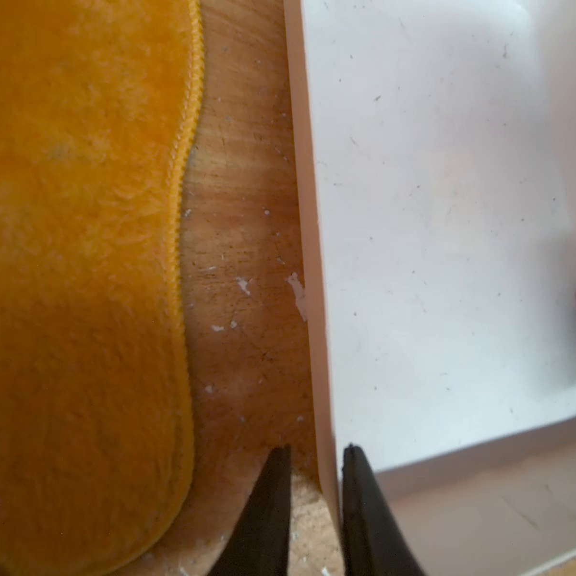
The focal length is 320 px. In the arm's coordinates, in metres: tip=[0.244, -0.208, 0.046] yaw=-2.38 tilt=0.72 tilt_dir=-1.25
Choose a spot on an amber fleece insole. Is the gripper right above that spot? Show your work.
Amber fleece insole: pixel (70, 80)
Spot straight below the gripper: (282, 432)
Error right in the picture ≈ -0.078 m
Error up in the picture ≈ 0.114 m
Picture right, in the arm's axes = (cos(yaw), sin(yaw)) = (cos(-2.38), sin(-2.38)) = (-0.724, -0.690)
Picture up, in the arm's axes = (-sin(yaw), cos(yaw)) = (0.690, -0.724)
Move = error right × picture right + error up × picture up = -0.078 × (-0.724, -0.690) + 0.114 × (0.690, -0.724) = (0.135, -0.029) m
New position = tip + move = (0.244, -0.208) + (0.135, -0.029) = (0.379, -0.237) m
Length of the move = √(0.135² + (-0.029)²) = 0.138 m
Lined up (within 0.02 m)? 0.138 ≥ 0.02, so no
